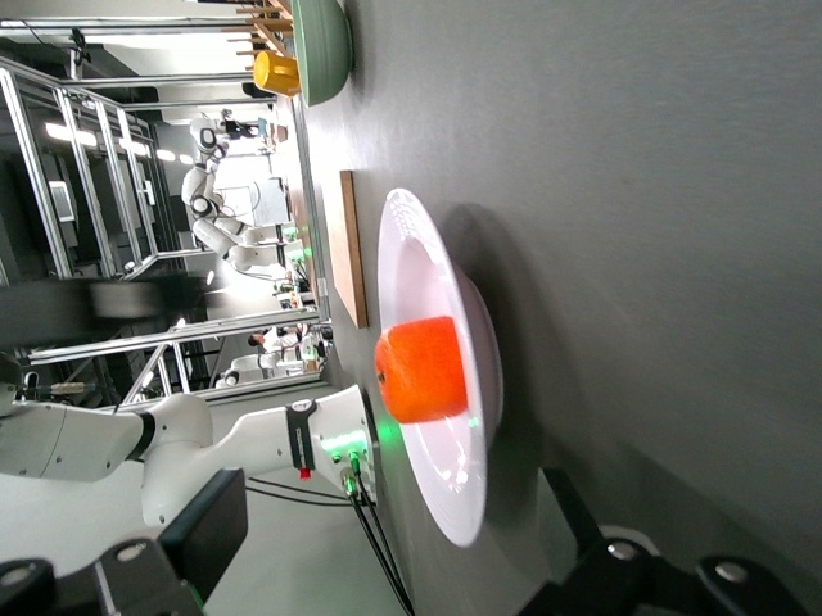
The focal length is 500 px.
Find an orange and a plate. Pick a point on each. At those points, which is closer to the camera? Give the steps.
Orange: at (423, 370), depth ≈ 28.7 cm
Plate: at (437, 257), depth ≈ 24.3 cm
Depths: 24.3 < 28.7
Closer to the camera: plate
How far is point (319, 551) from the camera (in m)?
0.886
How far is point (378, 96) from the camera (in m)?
0.467
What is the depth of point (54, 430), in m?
0.729
